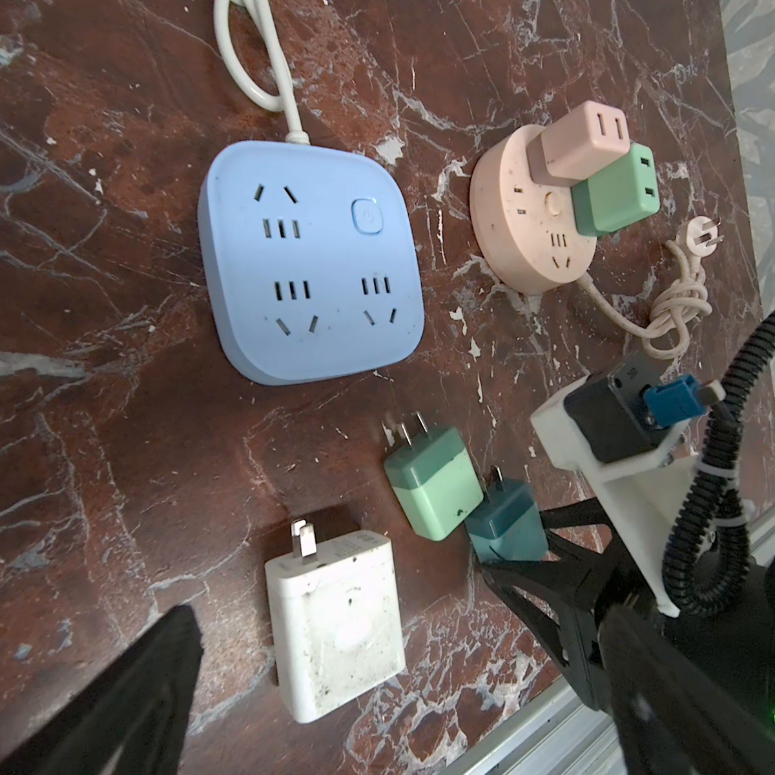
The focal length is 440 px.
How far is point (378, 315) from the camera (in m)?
0.210
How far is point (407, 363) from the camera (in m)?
0.254
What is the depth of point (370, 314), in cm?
20.8
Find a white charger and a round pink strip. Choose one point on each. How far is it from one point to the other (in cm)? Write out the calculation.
White charger: pixel (335, 624), depth ~ 18.5 cm
Round pink strip: pixel (533, 221), depth ~ 28.1 cm
Gap in the image plane ~ 22.5 cm
Depth gap = 28.1 - 18.5 = 9.6 cm
Distance = sqrt(gap in the image plane**2 + depth gap**2) = sqrt(22.5**2 + 9.6**2) = 24.5 cm
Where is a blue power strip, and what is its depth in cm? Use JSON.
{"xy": [312, 261], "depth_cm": 19.3}
